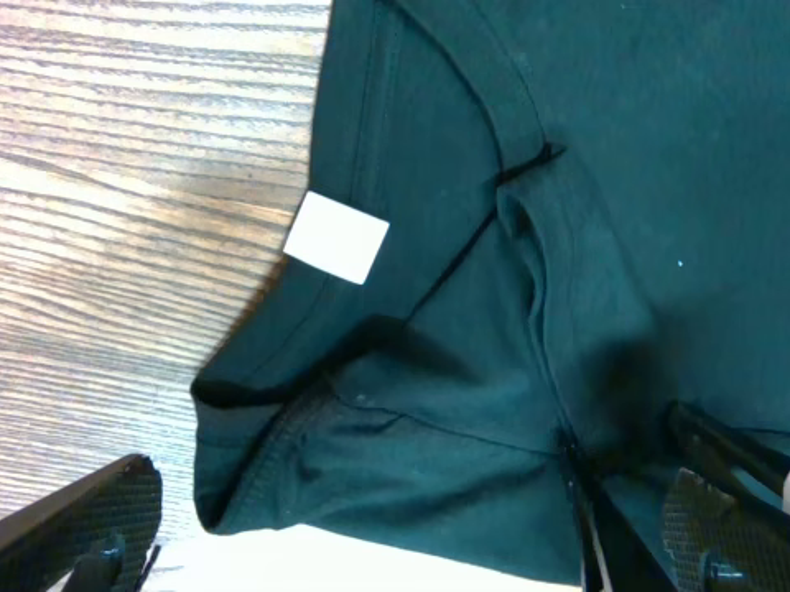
Question: From the camera, how far is the white label? Say it as you would aloud.
Answer: Twenty-two centimetres

Question: Find the distance between the black fabric and the camera. Say it as you would aloud.
Answer: Twenty-two centimetres

Question: Teleop here, how wide is the white label so I can set the jaws? Say it as you would aloud.
Answer: Three centimetres

